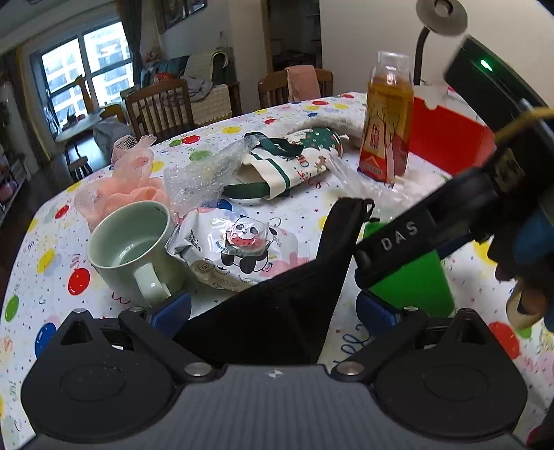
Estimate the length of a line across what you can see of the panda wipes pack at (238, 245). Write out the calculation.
Real span ≈ 6.9 cm
Edge pixels: (225, 289), (248, 217)
Apparent span = √((248 − 225)² + (289 − 217)²) = 76 px
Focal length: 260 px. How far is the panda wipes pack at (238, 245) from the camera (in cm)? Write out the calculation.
Distance = focal length × real span ÷ apparent span = 260 × 6.9 ÷ 76 = 23.6 cm
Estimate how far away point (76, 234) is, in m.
0.31
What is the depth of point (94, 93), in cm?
303.5
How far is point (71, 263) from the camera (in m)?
0.27
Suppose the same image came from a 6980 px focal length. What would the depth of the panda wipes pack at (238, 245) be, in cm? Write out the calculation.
Distance = focal length × real span ÷ apparent span = 6980 × 6.9 ÷ 76 = 633.7 cm
